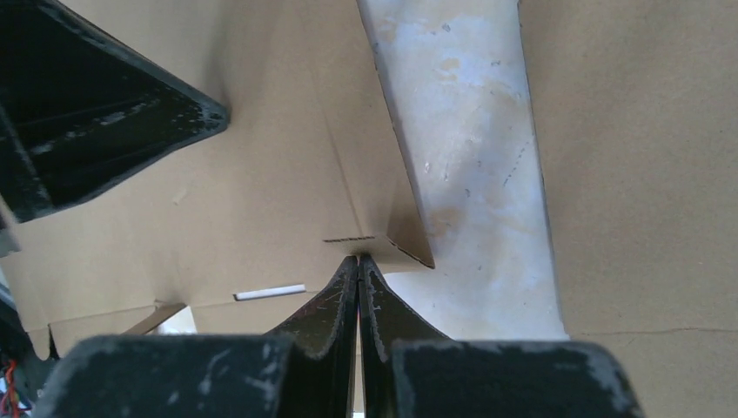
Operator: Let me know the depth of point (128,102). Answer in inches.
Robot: 5 in
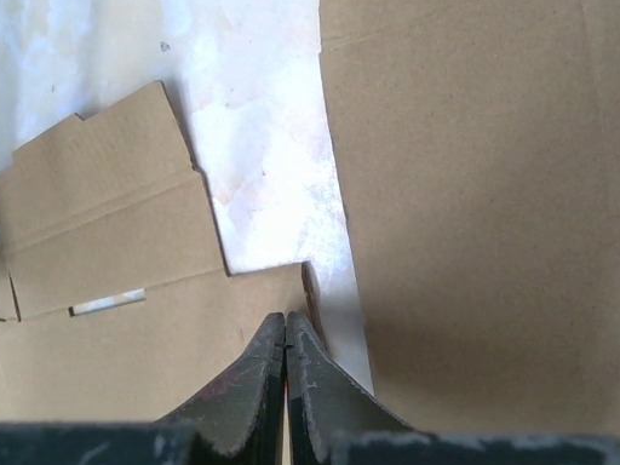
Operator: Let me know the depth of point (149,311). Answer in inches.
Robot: 7 in
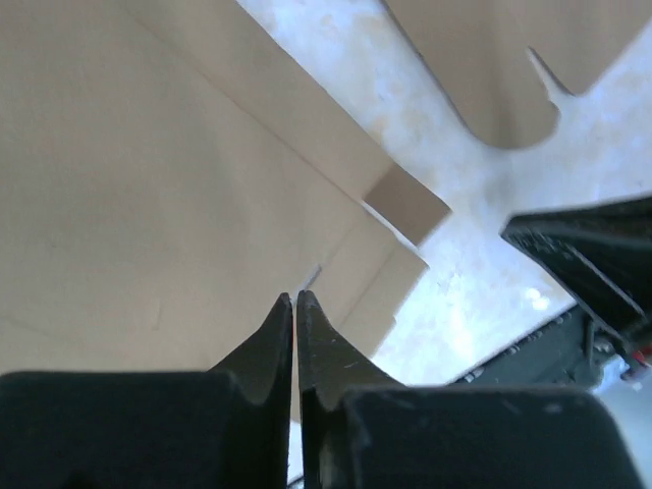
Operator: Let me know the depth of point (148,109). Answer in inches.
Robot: 7 in
